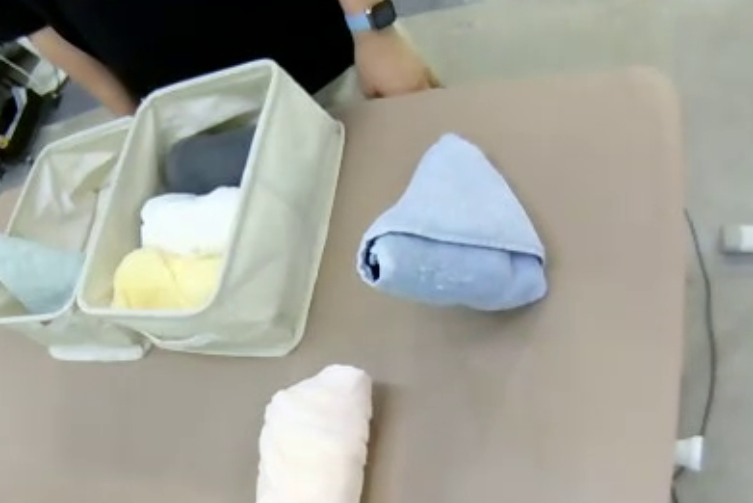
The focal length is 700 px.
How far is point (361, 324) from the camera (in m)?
0.689
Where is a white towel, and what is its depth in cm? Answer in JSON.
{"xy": [193, 220], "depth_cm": 73.7}
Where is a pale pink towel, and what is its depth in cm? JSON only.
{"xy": [309, 500], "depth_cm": 58.0}
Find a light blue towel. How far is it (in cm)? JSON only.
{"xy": [455, 238], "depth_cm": 51.3}
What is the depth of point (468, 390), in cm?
60.7
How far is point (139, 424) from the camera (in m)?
0.817
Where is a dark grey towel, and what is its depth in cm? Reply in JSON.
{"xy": [205, 162], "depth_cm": 77.5}
